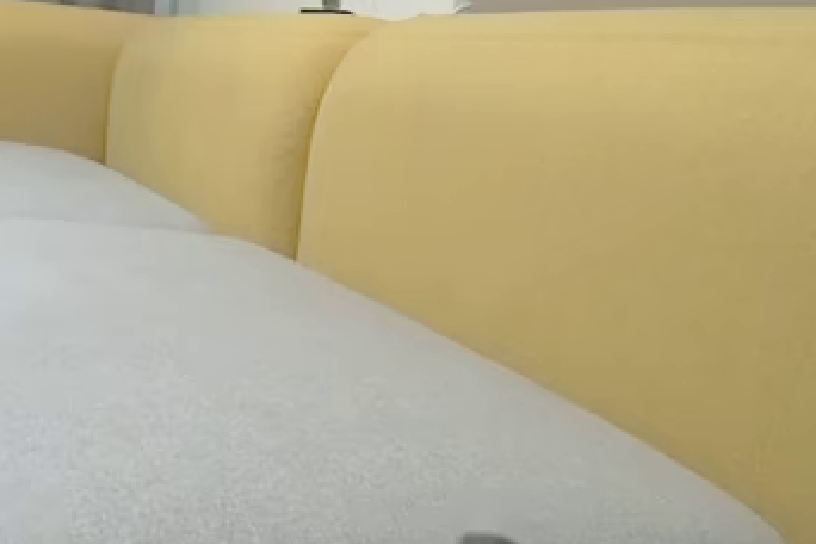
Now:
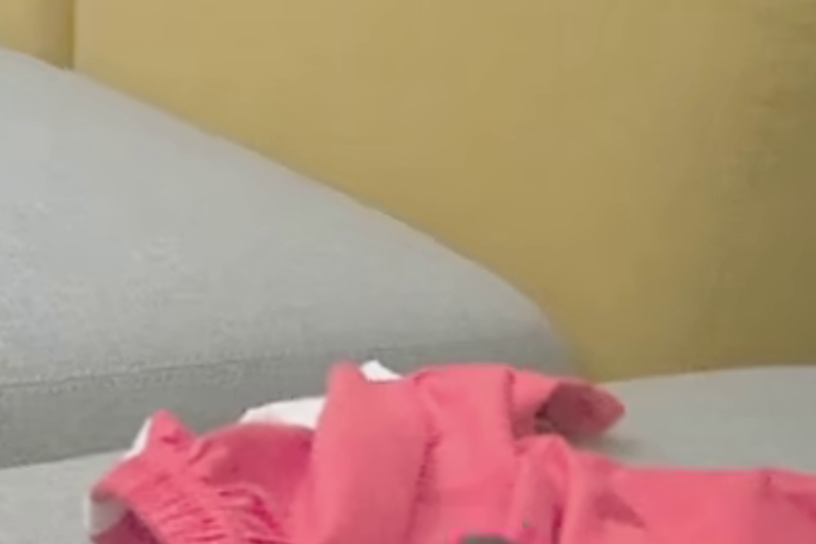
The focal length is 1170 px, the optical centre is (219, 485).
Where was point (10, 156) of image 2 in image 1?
[256, 352]
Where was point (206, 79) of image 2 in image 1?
[431, 280]
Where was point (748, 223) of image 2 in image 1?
out of view
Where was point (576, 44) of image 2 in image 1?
out of view
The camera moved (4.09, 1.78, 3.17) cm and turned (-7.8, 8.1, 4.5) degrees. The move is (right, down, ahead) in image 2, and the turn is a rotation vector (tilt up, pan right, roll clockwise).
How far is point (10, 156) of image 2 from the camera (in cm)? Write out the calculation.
Same point in image 1: (256, 352)
Lens distortion: small
Corrected for the turn = (256, 352) rotated by (7.8, -8.1, -4.5) degrees = (71, 190)
Parallax in x = 71 - 10 = 61 px
Pixels from centre = 71 - 219 = -148 px
Depth = (focal length * move right - pixels from centre * move ahead) / parallax = (1170 * 4.09 - (-148) * 3.17) / 61 = (4785.3 - (-469.16)) / 61 = 5254.46 / 61 = 86.1 cm
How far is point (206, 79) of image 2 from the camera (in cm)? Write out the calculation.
Same point in image 1: (431, 280)
Lens distortion: small
Corrected for the turn = (431, 280) rotated by (7.8, -8.1, -4.5) degrees = (244, 105)
Parallax in x = 244 - 206 = 38 px
Pixels from centre = 244 - 219 = 25 px
Depth = (focal length * move right - pixels from centre * move ahead) / parallax = (1170 * 4.09 - 25 * 3.17) / 38 = (4785.3 - 79.25) / 38 = 4706.05 / 38 = 123.8 cm
